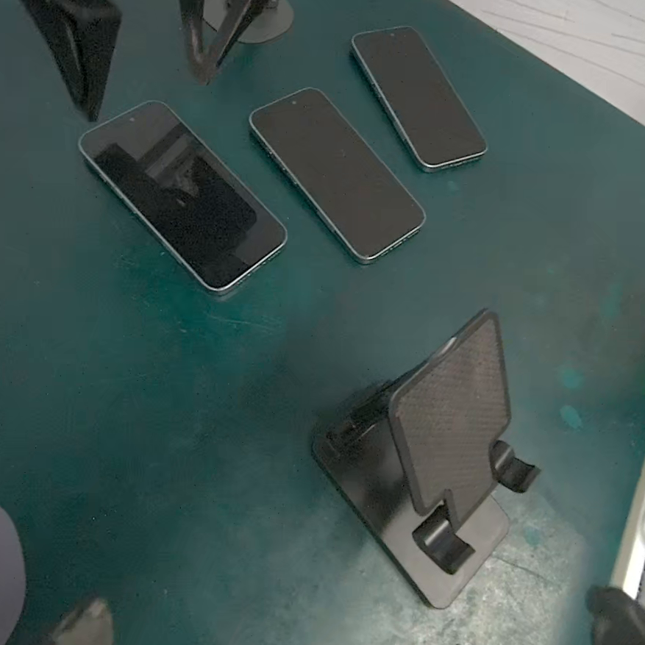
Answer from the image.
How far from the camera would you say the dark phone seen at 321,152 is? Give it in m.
It's about 0.381 metres away.
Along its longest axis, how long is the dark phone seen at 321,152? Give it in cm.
14.5 centimetres, roughly.
